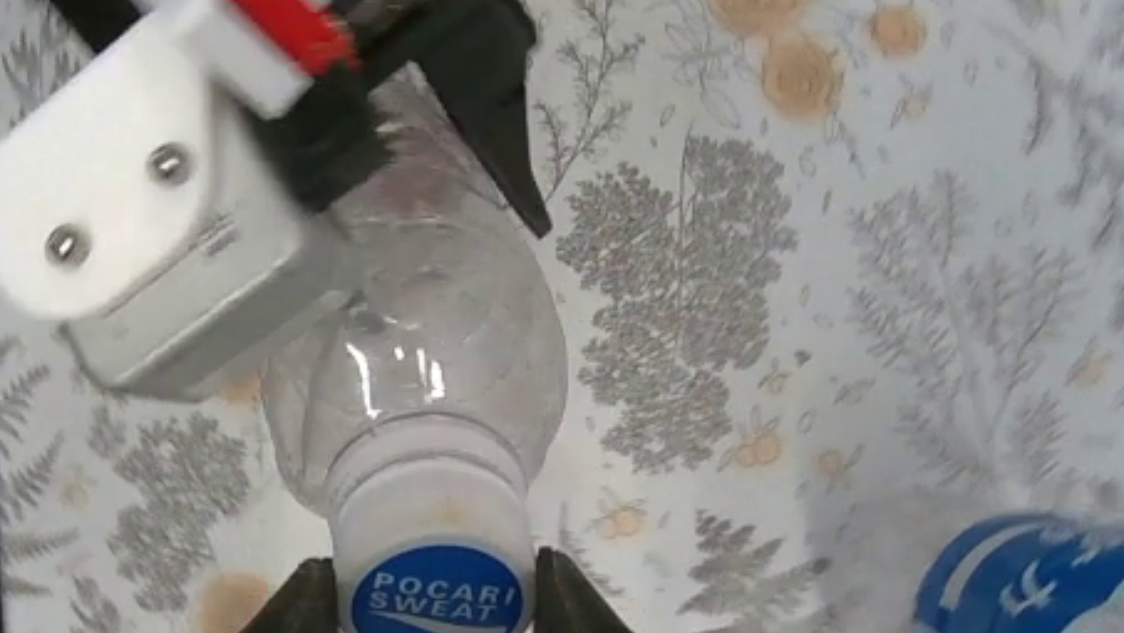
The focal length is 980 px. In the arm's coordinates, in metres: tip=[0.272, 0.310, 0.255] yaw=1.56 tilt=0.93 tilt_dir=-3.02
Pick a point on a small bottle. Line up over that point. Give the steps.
Small bottle: at (415, 408)
Spot straight below the gripper: (551, 524)
Error right in the picture ≈ -0.006 m
Error up in the picture ≈ 0.026 m
Picture right, in the arm's axes = (cos(yaw), sin(yaw)) = (cos(1.56), sin(1.56)) = (0.011, 1.000)
Picture up, in the arm's axes = (-sin(yaw), cos(yaw)) = (-1.000, 0.011)
Move = error right × picture right + error up × picture up = -0.006 × (0.011, 1.000) + 0.026 × (-1.000, 0.011) = (-0.026, -0.006) m
New position = tip + move = (0.272, 0.310) + (-0.026, -0.006) = (0.246, 0.304) m
Distance to move = √((-0.026)² + (-0.006)²) = 0.027 m
Lined up already (within 0.02 m)? 0.027 ≥ 0.02, so no
